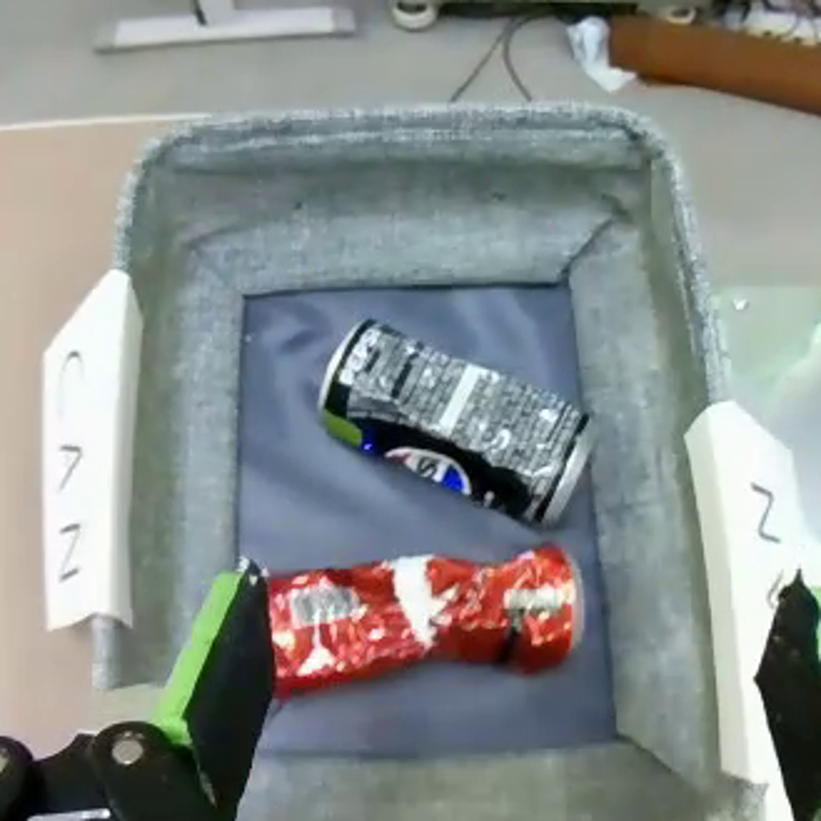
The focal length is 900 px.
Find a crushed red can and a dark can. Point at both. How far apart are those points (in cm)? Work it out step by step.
Crushed red can: at (360, 620), depth: about 33.2 cm
Dark can: at (482, 432), depth: about 35.5 cm
Gap across the image: about 8.4 cm
Depth gap = 35.5 - 33.2 = 2.3 cm
Total distance = sqrt(gap across the image^2 + depth gap^2) = sqrt(8.4^2 + 2.3^2) = 8.7 cm
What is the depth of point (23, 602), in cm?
38.0
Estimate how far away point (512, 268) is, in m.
0.422
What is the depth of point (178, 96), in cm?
156.6
